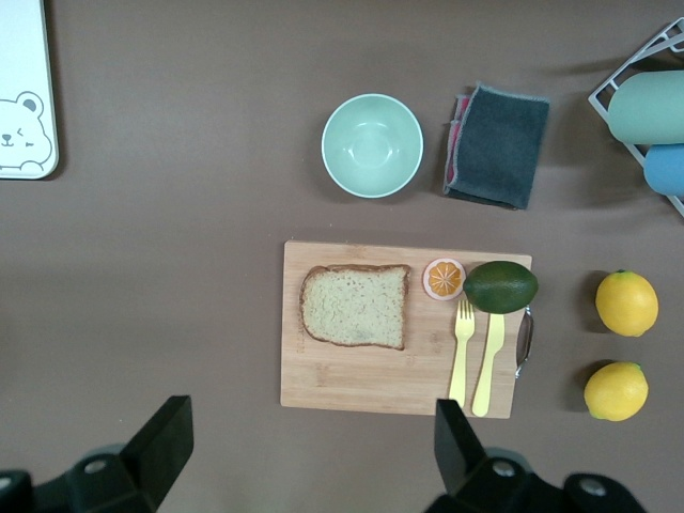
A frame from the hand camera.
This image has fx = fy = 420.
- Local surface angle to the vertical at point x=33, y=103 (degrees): 90
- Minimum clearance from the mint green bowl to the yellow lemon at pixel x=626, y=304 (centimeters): 29
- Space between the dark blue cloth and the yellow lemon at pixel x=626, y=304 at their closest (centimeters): 14
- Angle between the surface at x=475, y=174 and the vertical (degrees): 62
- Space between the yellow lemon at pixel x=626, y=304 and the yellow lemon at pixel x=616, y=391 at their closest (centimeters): 4
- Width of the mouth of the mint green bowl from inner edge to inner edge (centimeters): 11
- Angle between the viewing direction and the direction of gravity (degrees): 9
